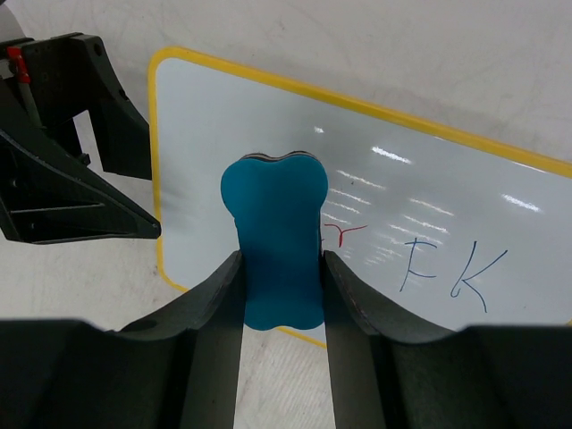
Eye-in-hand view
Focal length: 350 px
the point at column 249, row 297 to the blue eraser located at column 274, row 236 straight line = 1.2 in
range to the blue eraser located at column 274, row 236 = 5.4 in
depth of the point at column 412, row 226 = 8.7 in
